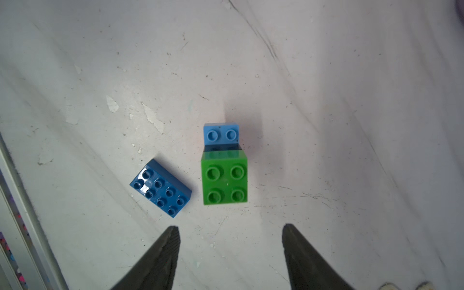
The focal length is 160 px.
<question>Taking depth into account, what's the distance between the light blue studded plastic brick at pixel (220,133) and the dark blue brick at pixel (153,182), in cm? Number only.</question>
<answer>10.1</answer>
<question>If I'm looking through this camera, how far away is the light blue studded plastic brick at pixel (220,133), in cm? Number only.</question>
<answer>14.4</answer>
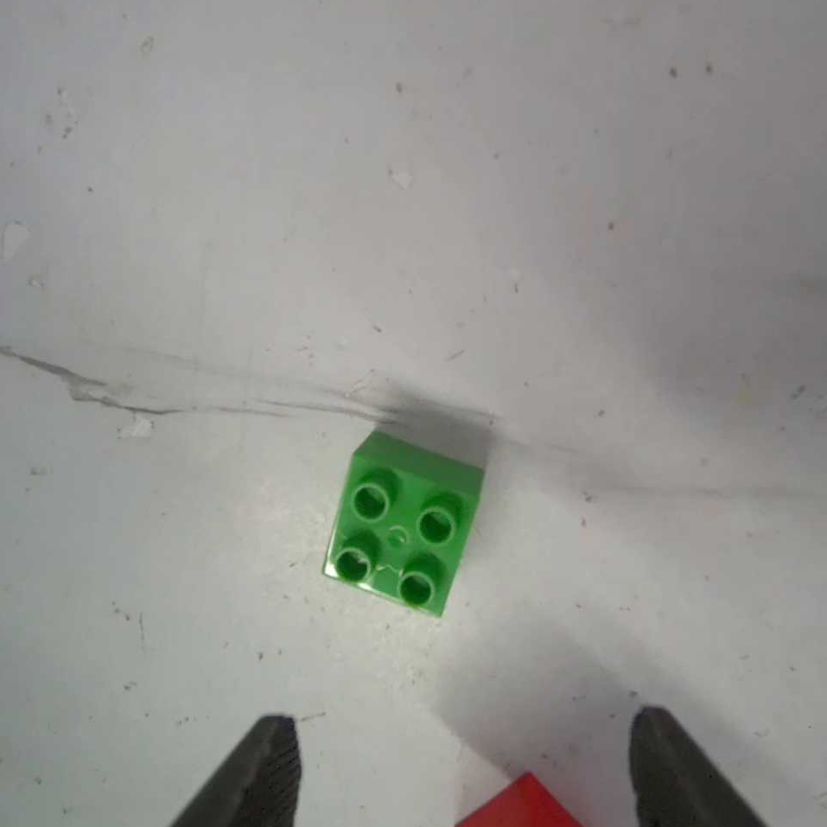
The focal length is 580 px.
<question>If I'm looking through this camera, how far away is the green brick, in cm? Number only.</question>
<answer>13.9</answer>
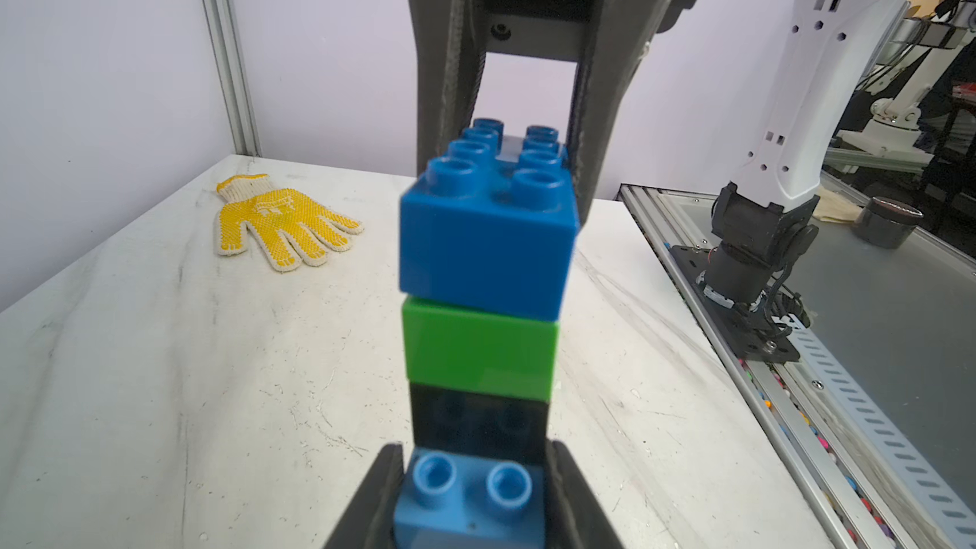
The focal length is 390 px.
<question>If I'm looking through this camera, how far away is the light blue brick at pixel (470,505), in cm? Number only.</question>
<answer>7.7</answer>
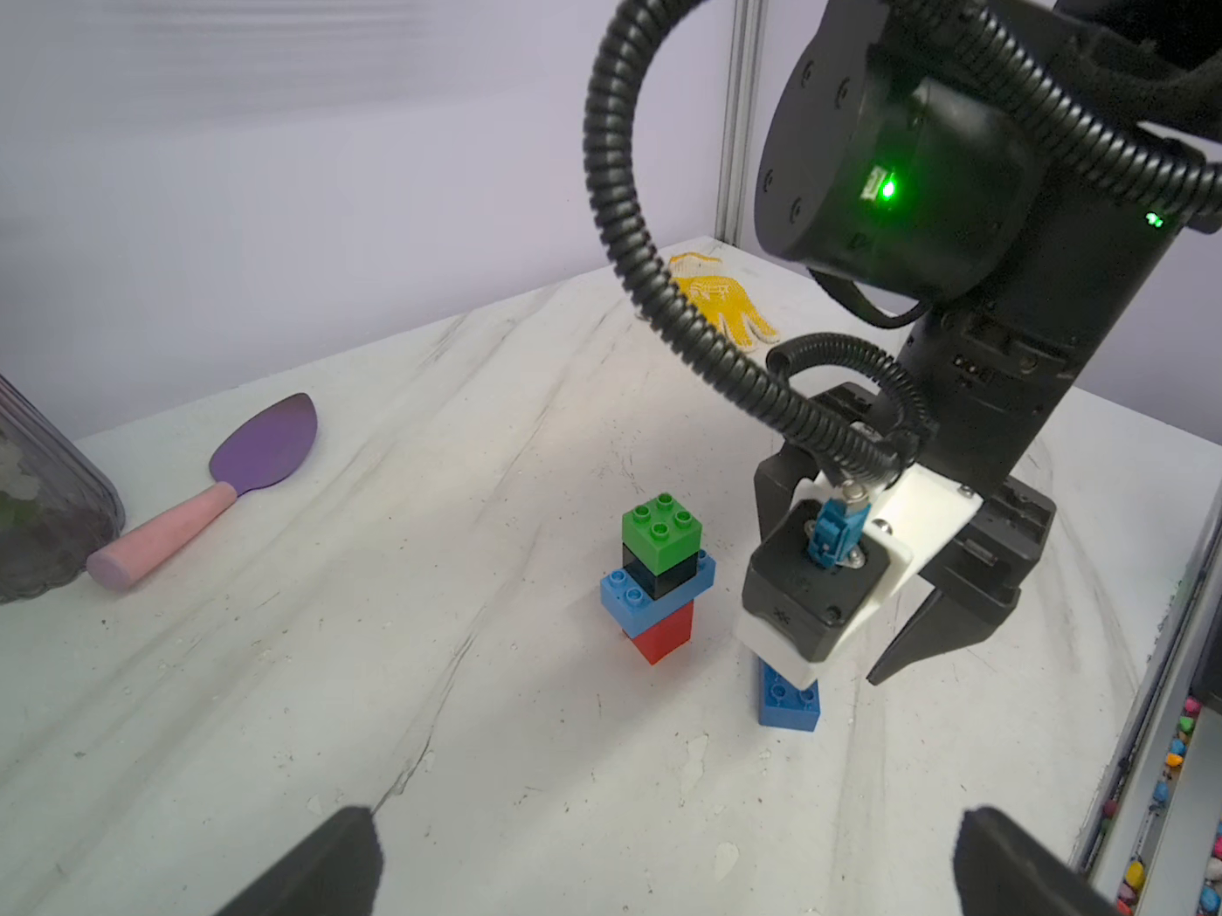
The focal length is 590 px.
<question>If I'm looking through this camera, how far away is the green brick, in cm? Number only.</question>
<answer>31.3</answer>
